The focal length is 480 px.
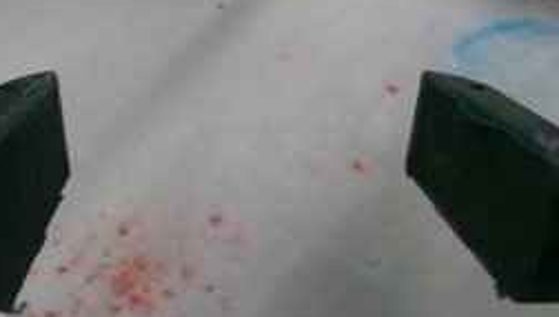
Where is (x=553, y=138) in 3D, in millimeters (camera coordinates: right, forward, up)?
(41, 79, 3)

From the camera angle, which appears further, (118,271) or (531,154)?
(118,271)

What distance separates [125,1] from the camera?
0.720 ft

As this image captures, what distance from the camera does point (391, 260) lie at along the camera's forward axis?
133 millimetres

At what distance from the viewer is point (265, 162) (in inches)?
6.17

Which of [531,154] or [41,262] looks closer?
[531,154]

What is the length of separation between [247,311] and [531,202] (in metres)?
0.082

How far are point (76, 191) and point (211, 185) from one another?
0.054 metres

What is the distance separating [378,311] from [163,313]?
0.197 ft

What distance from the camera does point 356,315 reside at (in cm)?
12.8

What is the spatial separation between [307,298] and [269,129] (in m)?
0.057

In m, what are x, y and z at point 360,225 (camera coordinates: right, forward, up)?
(0.022, 0.139, -0.018)

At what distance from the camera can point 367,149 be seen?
150 mm

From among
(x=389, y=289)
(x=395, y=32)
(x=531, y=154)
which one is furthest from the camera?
(x=395, y=32)

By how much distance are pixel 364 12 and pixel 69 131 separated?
124mm

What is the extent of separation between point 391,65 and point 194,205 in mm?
79

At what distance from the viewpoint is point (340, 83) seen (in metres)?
0.165

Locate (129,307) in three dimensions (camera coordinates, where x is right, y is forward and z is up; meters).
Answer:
(-0.045, 0.143, -0.045)

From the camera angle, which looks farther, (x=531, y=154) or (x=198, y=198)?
(x=198, y=198)

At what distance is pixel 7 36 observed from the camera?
9.09 inches

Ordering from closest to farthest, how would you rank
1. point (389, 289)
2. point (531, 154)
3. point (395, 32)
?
point (531, 154), point (389, 289), point (395, 32)

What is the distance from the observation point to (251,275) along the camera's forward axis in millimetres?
139

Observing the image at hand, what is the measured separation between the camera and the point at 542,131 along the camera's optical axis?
8.0 cm
